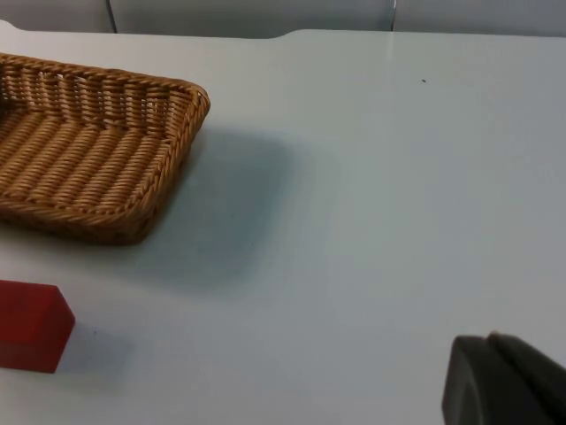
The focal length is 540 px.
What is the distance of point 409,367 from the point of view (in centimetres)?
42.1

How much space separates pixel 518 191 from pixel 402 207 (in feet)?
0.394

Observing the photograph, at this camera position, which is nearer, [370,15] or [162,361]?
[162,361]

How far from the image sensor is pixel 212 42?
0.737 metres

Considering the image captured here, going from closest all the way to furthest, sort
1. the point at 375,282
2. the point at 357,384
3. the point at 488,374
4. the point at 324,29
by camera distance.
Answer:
the point at 488,374 < the point at 357,384 < the point at 375,282 < the point at 324,29

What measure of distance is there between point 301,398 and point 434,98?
16.19 inches

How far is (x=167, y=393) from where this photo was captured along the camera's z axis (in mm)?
408

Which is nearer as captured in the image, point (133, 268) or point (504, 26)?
point (133, 268)

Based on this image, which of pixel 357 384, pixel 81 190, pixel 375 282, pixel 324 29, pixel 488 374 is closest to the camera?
pixel 488 374

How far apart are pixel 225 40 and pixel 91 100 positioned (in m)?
0.237

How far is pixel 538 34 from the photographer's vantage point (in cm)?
76.2

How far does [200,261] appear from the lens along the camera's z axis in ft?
1.605

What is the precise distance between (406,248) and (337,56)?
1.079ft

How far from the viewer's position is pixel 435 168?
570 mm

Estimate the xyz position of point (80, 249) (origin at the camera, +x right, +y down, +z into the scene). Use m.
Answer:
(-0.186, 0.020, 0.499)

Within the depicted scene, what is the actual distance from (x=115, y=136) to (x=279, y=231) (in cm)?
21.5

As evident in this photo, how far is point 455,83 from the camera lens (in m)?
0.670

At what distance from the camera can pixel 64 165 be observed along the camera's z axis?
554 millimetres

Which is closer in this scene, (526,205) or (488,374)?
(488,374)

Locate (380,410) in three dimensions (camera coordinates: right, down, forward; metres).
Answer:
(0.072, 0.134, 0.399)

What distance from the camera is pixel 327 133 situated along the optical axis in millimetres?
609

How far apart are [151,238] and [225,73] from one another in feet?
0.918

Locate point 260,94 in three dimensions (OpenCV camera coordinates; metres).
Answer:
(-0.026, -0.163, 0.658)
